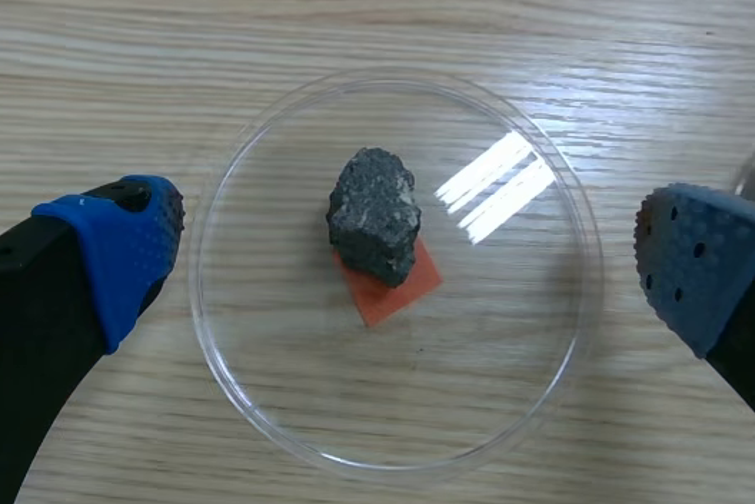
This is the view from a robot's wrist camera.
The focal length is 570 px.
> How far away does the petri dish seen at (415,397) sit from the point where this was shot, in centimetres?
13.0 cm
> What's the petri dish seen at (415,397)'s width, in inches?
3.9 in
